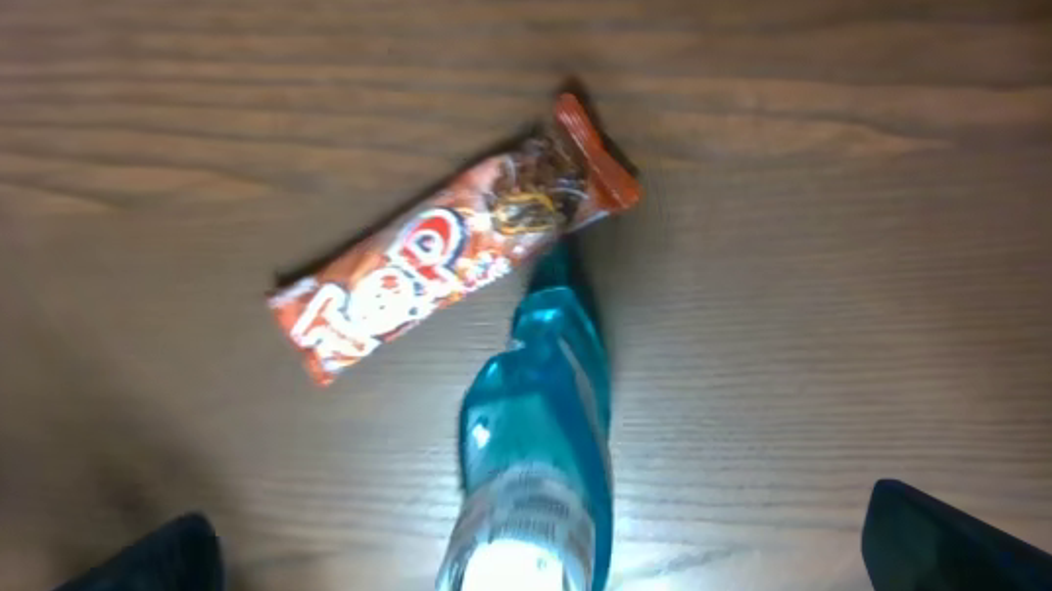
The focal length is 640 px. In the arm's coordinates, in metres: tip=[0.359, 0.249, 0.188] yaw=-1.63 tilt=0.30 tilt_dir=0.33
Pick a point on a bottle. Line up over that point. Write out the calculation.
Bottle: at (522, 578)
Spot straight below the gripper: (554, 420)
Offset right in the picture ≈ -0.003 m
Offset up in the picture ≈ -0.020 m
Picture right, in the arm's axes = (cos(yaw), sin(yaw)) = (cos(-1.63), sin(-1.63)) = (-0.059, -0.998)
Picture up, in the arm's axes = (-sin(yaw), cos(yaw)) = (0.998, -0.059)
Move = offset right × picture right + offset up × picture up = -0.003 × (-0.059, -0.998) + (-0.020) × (0.998, -0.059) = (-0.020, 0.004) m
Target = tip + move = (0.359, 0.249) + (-0.020, 0.004) = (0.339, 0.253) m
Length of the move = √((-0.020)² + 0.004²) = 0.02040 m
Lined up to begin with (within 0.02 m)? 0.02040 ≥ 0.02, so no
